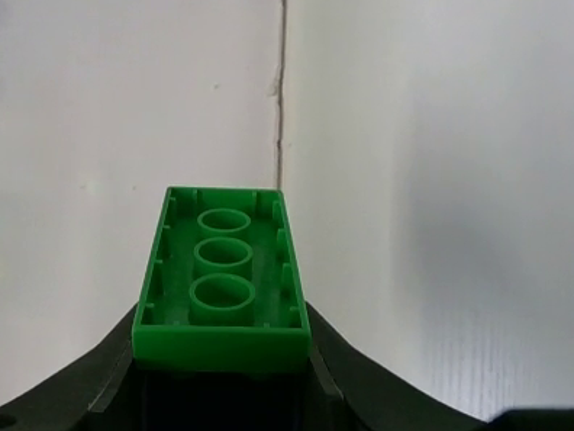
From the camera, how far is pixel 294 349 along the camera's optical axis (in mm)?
104

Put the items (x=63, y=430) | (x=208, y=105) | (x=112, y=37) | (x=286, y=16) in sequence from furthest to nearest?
(x=112, y=37) > (x=208, y=105) > (x=286, y=16) > (x=63, y=430)

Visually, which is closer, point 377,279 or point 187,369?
point 187,369

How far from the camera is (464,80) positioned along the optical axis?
0.985 ft

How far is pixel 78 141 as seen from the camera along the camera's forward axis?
1.749 feet

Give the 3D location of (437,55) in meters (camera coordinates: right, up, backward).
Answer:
(0.078, 0.084, -0.313)

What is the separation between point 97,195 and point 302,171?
0.745ft

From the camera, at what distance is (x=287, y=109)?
0.374m

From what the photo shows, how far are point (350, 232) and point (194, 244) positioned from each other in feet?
0.660

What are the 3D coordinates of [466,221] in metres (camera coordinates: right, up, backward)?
(0.087, -0.003, -0.289)

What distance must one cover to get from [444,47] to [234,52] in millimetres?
158

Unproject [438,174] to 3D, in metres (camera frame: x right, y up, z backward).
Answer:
(0.077, 0.021, -0.302)

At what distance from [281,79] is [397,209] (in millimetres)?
126

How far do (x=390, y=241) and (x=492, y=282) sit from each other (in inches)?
2.26

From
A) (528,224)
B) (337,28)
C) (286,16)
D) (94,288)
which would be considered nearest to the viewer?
(528,224)

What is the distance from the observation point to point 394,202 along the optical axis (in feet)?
1.034

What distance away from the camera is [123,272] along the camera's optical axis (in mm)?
458

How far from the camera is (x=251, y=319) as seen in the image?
11.0 centimetres

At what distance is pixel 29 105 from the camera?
0.615 metres

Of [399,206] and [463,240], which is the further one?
[399,206]

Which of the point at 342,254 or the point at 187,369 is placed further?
the point at 342,254

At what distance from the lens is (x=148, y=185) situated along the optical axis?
1.480 feet
